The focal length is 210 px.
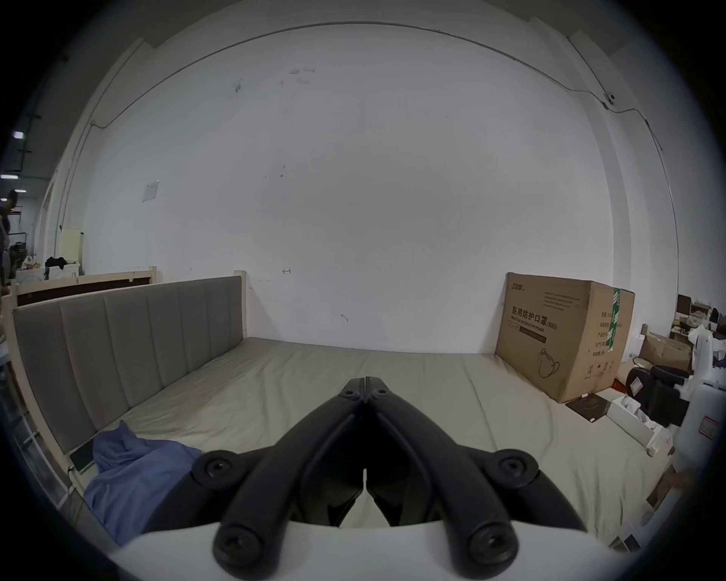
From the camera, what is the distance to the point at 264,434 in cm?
43.5

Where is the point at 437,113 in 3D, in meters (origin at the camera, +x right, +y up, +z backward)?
(0.453, 1.091, -0.971)

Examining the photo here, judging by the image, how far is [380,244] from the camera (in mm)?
1074

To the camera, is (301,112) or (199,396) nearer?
(199,396)

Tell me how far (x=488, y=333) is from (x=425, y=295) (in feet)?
1.531

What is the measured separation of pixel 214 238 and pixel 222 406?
1.013 m

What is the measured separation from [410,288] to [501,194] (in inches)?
31.52

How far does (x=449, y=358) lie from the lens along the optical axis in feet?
3.419

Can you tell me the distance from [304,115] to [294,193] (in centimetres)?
53.9

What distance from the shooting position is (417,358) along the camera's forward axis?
103.3 centimetres

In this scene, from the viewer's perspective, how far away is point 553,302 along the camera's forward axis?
693 millimetres

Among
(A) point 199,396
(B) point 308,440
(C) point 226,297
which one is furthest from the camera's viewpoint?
(C) point 226,297

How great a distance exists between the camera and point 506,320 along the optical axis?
1.055 meters

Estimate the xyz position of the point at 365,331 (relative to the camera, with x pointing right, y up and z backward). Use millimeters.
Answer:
(9, -213, -1126)

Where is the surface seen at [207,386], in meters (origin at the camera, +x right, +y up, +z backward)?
(-0.541, -0.331, -0.572)

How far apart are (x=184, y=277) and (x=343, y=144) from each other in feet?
4.322

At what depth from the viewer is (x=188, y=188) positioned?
105.2cm

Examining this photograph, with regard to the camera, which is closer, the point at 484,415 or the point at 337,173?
the point at 484,415

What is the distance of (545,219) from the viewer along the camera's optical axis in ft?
3.323

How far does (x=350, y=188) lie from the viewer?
1.045 m

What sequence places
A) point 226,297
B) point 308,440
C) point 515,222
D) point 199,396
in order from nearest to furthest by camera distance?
point 308,440, point 199,396, point 226,297, point 515,222

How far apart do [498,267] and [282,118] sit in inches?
62.56

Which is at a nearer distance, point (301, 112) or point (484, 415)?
point (484, 415)
